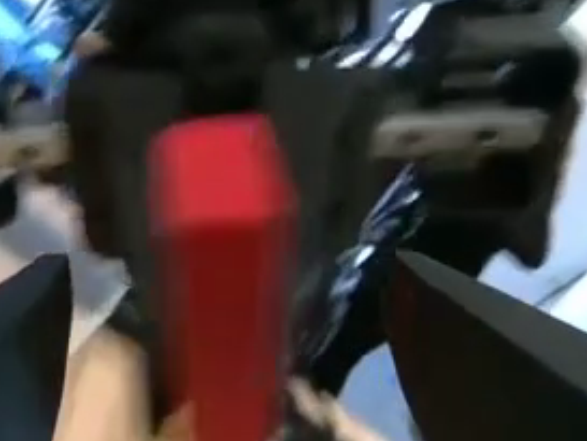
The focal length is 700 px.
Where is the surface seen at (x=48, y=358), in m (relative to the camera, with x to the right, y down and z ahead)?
(-0.032, 0.018, 0.088)

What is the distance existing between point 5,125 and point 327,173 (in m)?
0.088

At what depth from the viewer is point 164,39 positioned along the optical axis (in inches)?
6.95

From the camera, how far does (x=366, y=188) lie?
0.178m

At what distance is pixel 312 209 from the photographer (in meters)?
0.154

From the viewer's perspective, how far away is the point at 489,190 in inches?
8.55

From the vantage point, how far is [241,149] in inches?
4.20

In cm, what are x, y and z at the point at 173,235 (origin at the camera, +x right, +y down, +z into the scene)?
(-1.7, 0.2, 9.7)

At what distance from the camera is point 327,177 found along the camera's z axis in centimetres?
15.9

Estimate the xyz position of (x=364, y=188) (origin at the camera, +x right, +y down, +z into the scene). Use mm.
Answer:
(16, -8, 178)

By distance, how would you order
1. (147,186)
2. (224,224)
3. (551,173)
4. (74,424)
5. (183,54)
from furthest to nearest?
(74,424) > (551,173) > (183,54) > (147,186) > (224,224)

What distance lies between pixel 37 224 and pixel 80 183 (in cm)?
41.6

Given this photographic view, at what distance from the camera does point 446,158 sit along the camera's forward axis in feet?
0.682

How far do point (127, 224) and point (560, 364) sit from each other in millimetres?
95

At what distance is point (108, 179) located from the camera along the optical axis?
6.21 inches

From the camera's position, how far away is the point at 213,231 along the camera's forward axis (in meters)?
0.096

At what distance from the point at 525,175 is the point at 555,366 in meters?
0.145

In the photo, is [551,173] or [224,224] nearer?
[224,224]

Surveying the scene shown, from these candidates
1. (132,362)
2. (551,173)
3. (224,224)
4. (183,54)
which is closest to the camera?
(224,224)

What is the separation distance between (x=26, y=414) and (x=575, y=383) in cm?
5.8

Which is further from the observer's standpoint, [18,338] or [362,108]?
[362,108]

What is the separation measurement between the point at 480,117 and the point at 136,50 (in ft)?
0.307
